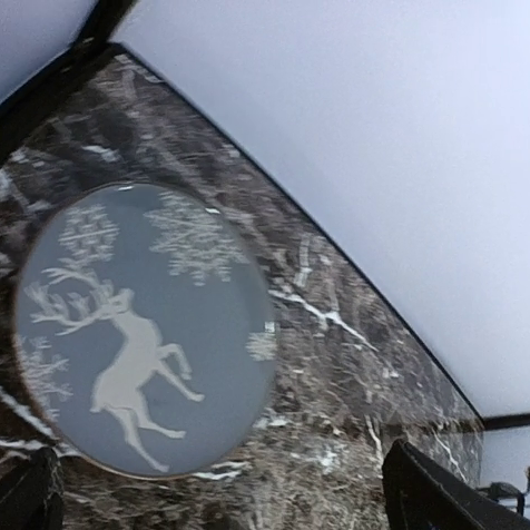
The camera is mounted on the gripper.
Prompt: How far is the grey deer plate at (141, 329) in front of your fingers, counting only the gripper's forward direction? Measure in centimetres. Number only.
Response: 15.7

Prompt: L/R offset to the grey deer plate at (141, 329) from the tips? Measure in centimetres. Number only. Use signs: + is left.
Response: +5.4

